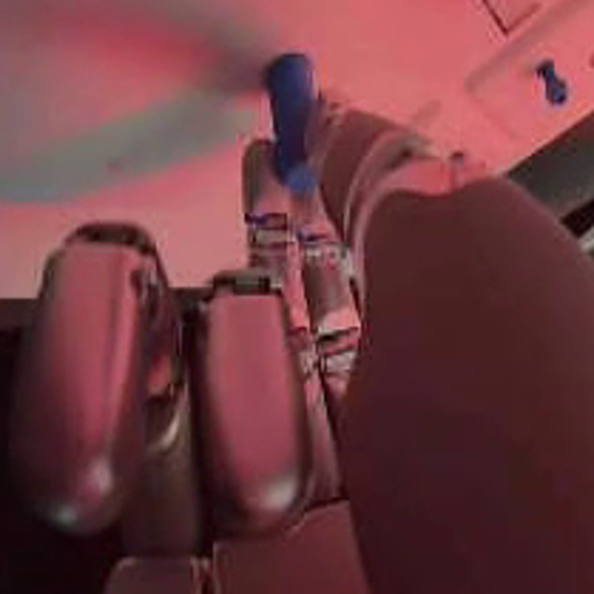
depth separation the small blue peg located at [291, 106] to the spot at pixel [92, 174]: 0.034 metres
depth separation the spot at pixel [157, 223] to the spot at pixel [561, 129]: 0.044 metres
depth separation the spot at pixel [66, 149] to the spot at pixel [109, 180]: 0.026 metres
